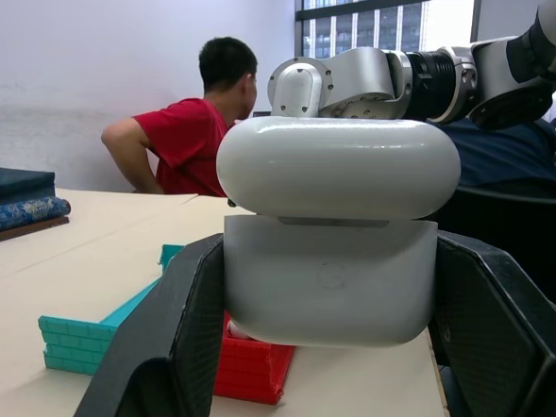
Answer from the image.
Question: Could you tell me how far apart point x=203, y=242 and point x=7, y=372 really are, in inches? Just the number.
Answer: 9.2

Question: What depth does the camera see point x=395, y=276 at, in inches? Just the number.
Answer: 3.2

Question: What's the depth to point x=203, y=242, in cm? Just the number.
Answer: 9.0

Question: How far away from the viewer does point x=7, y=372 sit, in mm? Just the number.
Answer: 236

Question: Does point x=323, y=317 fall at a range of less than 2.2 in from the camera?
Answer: no

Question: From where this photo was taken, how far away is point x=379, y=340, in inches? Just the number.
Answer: 3.2

